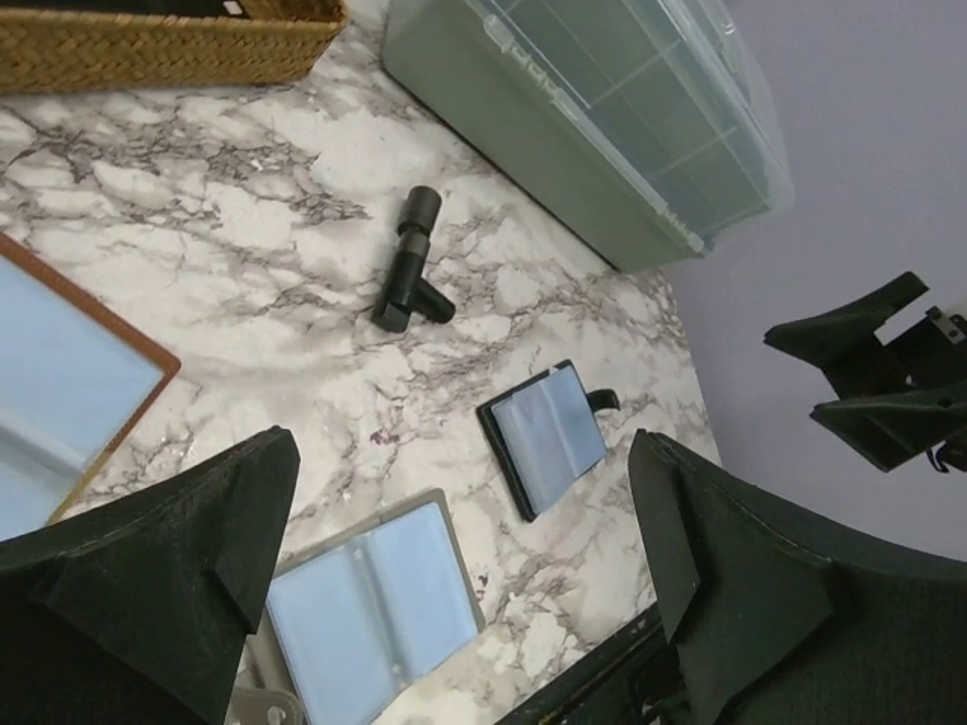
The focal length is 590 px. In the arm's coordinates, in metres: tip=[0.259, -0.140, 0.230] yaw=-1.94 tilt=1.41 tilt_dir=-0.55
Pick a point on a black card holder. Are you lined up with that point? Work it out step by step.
Black card holder: pixel (502, 461)
Where the gripper would land if lowered vertically: (150, 546)
Gap right in the picture ≈ 0.246 m
Gap up in the picture ≈ 0.096 m
Picture right, in the arm's axes = (cos(yaw), sin(yaw)) = (cos(-1.94), sin(-1.94)) = (-0.361, -0.933)
Picture up, in the arm's axes = (-sin(yaw), cos(yaw)) = (0.933, -0.361)
Move = gap right × picture right + gap up × picture up = 0.246 × (-0.361, -0.933) + 0.096 × (0.933, -0.361) = (0.001, -0.264) m
Goal = tip + move = (0.259, -0.140) + (0.001, -0.264) = (0.260, -0.404) m
Length of the move = √(0.001² + (-0.264)²) = 0.264 m
Lined up (within 0.02 m)? 0.264 ≥ 0.02, so no
